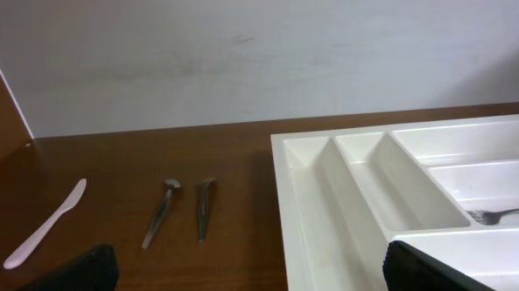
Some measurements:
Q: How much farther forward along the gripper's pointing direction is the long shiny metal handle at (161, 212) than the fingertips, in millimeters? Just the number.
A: 240
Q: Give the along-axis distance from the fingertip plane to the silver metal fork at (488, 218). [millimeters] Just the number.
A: 189
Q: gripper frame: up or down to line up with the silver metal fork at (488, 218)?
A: down
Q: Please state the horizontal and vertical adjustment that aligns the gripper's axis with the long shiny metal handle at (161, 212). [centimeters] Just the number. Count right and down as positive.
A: (-12.4, 16.2)
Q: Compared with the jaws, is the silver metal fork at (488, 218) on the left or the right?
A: right
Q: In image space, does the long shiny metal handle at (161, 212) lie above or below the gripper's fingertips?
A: above
